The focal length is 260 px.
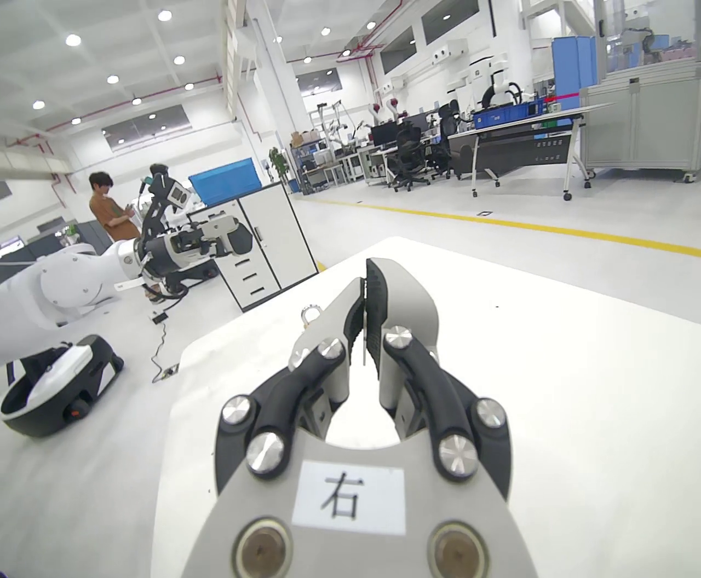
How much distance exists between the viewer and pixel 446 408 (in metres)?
0.066

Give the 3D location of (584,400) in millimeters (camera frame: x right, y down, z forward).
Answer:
(201, 113, 226)

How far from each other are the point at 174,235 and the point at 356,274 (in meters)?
0.355

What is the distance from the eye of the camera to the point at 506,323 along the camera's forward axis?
13.10 inches

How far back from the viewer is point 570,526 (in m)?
0.159

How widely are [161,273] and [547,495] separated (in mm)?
513

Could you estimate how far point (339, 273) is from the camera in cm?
63.8

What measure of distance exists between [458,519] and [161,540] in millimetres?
368

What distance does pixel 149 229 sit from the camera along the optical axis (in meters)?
0.396

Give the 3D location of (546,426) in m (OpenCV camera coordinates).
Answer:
(0.162, 0.132, 0.219)

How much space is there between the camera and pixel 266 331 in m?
0.515

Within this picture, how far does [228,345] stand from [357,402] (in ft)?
1.113

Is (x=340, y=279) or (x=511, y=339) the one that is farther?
(x=340, y=279)

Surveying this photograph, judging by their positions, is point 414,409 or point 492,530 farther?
point 414,409

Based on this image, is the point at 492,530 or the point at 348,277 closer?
the point at 492,530

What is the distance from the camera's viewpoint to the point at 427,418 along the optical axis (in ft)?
0.221

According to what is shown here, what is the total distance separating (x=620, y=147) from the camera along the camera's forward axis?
226.0 cm

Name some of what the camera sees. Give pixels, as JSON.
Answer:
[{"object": "white cabinet", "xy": [263, 247]}, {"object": "thin key", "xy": [364, 347]}]
